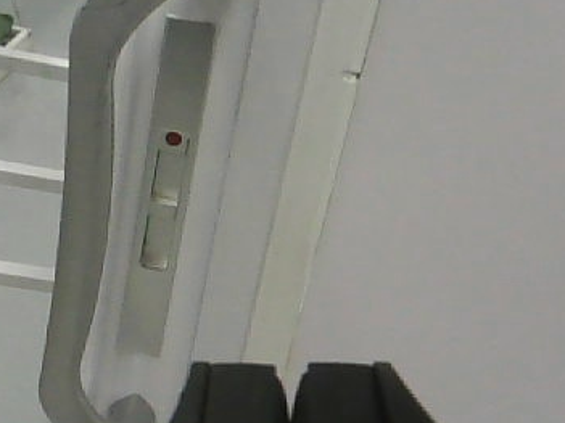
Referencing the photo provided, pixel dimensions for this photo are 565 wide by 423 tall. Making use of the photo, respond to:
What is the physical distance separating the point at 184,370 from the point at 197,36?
0.200 m

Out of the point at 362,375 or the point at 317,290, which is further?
the point at 317,290

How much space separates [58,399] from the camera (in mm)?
421

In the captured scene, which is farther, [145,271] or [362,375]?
[145,271]

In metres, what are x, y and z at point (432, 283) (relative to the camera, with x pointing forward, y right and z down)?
(0.491, 0.092, 0.045)

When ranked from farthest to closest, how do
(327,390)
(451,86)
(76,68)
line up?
(451,86) → (76,68) → (327,390)

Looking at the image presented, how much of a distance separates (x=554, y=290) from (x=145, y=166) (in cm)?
26.5

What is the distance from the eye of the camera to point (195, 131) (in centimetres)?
43.0

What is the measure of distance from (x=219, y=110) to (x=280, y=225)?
0.242 ft

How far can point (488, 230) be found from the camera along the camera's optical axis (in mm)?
479

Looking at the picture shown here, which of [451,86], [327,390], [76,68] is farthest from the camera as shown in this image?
[451,86]

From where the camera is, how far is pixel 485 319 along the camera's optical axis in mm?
511

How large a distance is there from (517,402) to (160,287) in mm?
260

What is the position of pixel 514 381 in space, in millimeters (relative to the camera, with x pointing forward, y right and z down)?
(540, 156, 115)

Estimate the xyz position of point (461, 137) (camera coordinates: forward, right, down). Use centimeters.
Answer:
(44.6, 10.0, -4.2)

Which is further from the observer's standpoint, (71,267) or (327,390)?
(71,267)

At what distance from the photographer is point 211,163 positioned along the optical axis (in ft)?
1.439

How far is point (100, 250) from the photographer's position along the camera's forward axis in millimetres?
399

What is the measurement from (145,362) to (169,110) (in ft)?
0.551

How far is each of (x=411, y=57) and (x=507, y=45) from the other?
5.3 cm

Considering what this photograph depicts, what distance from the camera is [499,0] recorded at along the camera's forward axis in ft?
1.353

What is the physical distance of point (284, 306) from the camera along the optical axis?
47.1 centimetres

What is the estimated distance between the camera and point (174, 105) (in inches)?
16.50
